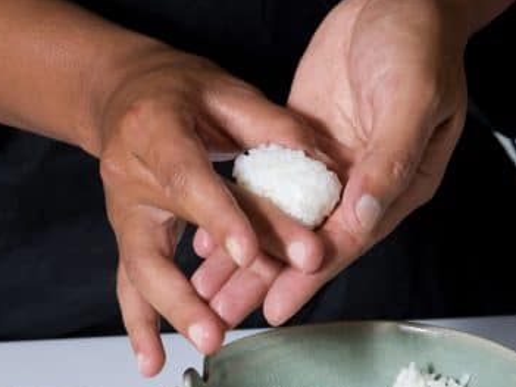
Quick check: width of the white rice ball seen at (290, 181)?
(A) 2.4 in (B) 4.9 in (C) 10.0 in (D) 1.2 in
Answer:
(D) 1.2 in
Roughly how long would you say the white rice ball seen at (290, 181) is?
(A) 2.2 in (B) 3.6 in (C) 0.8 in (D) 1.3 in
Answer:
(A) 2.2 in
